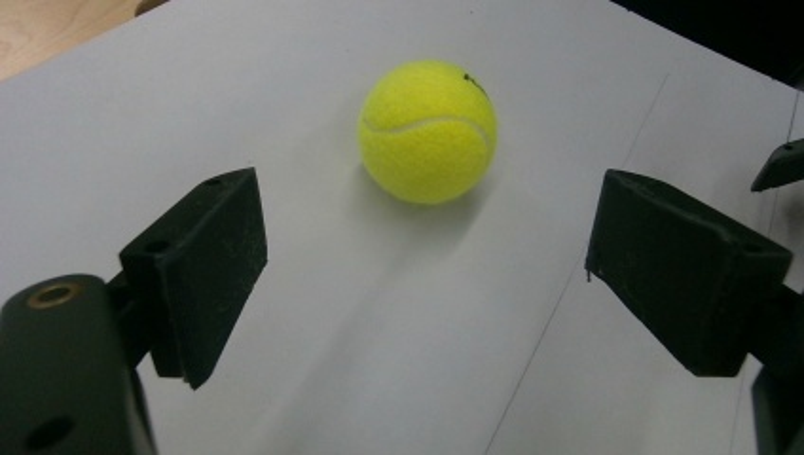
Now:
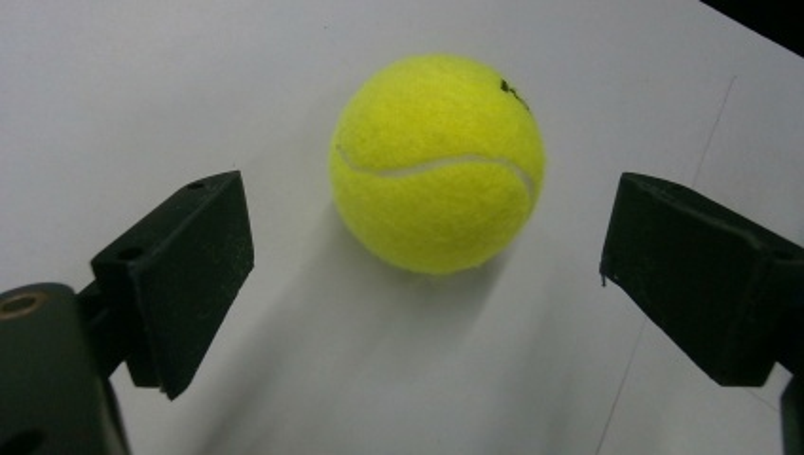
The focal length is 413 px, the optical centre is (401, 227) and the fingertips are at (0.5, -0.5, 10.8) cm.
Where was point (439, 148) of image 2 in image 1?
[425, 112]
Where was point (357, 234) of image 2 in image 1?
[376, 176]
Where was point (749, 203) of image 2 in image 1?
[674, 168]
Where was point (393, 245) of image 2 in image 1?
[399, 178]
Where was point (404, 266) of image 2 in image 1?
[407, 198]
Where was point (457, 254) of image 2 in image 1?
[441, 181]
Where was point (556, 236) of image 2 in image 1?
[520, 188]
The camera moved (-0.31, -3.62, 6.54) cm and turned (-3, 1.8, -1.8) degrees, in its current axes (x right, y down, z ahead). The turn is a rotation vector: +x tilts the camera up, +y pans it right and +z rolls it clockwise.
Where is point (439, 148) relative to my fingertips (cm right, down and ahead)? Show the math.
Same point in image 1: (425, 112)
Lens distortion: small
Corrected for the turn = (425, 112) rotated by (3, -1.8, 1.8) degrees = (416, 89)
Parallax in y = 89 - 148 = -59 px
Pixels from centre = 89 - 227 = -138 px
Depth = (focal length * move down - pixels from centre * move ahead) / parallax = (413 * (-3.62) - (-138) * 6.54) / (-59) = (-1495.06 - (-902.52)) / (-59) = -592.54 / (-59) = 10.0 cm
Right of the camera = (x - centre x) * depth / focal length = (439 - 401) * 10.0 / 413 = 0.9 cm
Down from the camera = (y - centre y) * depth / focal length = (148 - 227) * 10.0 / 413 = -1.9 cm
From the fingertips = (right, down, depth) - fingertips = (0.9, -1.9, 10.0) - (0.5, -0.5, 10.8) = (0.4, -1.4, -0.8) cm
Would closing now pinch that exact spot? maybe
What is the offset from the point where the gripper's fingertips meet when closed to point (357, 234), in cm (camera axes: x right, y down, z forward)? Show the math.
Same point in image 1: (376, 176)
Lens distortion: small
Corrected for the turn = (376, 176) rotated by (3, -1.8, 1.8) degrees = (365, 153)
Parallax in y = 153 - 234 = -81 px
Pixels from centre = 153 - 227 = -74 px
Depth = (focal length * move down - pixels from centre * move ahead) / parallax = (413 * (-3.62) - (-74) * 6.54) / (-81) = (-1495.06 - (-483.96)) / (-81) = -1011.1 / (-81) = 12.5 cm
Right of the camera = (x - centre x) * depth / focal length = (357 - 401) * 12.5 / 413 = -1.3 cm
Down from the camera = (y - centre y) * depth / focal length = (234 - 227) * 12.5 / 413 = 0.2 cm
From the fingertips = (right, down, depth) - fingertips = (-1.3, 0.2, 12.5) - (0.5, -0.5, 10.8) = (-1.8, 0.7, 1.7) cm
Would closing now pinch that exact spot? no
